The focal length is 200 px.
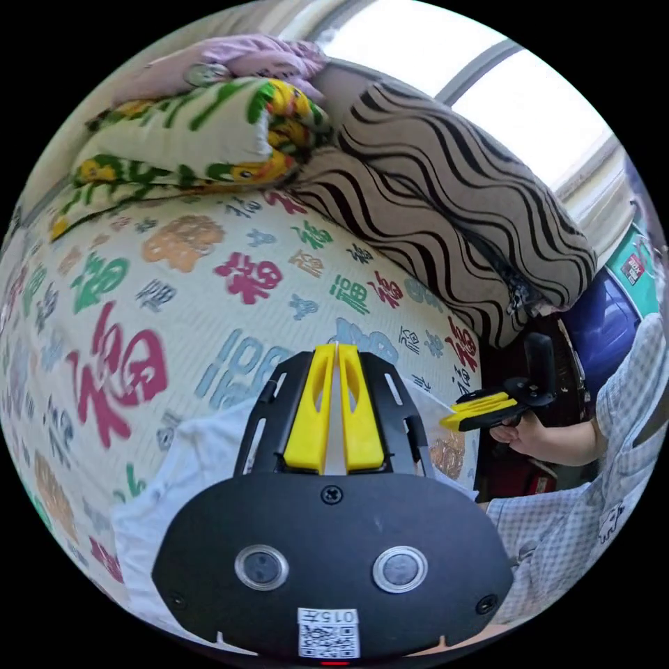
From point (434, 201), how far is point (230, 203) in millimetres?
578

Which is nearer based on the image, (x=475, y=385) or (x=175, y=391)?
(x=175, y=391)

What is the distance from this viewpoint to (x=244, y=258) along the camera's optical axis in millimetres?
349

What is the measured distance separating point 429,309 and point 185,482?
27.66 inches

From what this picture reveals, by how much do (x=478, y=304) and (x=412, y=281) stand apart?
266 millimetres

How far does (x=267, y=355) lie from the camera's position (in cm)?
29.1

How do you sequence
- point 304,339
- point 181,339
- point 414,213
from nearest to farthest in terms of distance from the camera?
point 181,339
point 304,339
point 414,213

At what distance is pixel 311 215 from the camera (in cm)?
51.3

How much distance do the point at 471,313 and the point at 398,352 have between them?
425 millimetres

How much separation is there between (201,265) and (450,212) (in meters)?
0.66

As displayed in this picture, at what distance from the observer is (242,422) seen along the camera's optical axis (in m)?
0.23

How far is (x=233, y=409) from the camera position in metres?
0.23

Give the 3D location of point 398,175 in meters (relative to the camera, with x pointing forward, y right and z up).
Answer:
(0.427, 0.178, 0.483)

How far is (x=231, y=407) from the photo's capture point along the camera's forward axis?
0.771 feet

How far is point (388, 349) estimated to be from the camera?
41.4 cm

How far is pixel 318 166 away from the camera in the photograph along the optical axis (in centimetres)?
45.1

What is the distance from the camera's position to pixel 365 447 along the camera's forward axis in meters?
0.07

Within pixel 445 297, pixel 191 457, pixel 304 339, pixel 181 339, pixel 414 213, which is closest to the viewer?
pixel 191 457

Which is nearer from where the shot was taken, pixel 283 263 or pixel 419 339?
pixel 283 263

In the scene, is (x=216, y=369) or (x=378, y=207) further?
(x=378, y=207)

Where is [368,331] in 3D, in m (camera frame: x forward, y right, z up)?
(0.409, 0.067, 0.023)

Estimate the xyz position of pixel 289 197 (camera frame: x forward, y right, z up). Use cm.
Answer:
(51.4, -15.1, 46.1)

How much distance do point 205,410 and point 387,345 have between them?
14.08 inches
